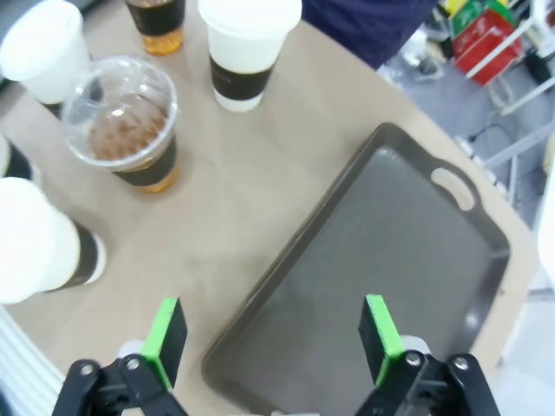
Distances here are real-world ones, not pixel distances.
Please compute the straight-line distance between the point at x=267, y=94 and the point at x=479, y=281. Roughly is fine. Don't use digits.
forty-one centimetres
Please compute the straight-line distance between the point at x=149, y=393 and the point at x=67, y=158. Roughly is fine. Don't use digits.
thirty-six centimetres
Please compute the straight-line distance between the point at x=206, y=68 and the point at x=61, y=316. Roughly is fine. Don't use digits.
thirty-six centimetres
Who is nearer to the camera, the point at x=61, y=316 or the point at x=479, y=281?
the point at x=61, y=316
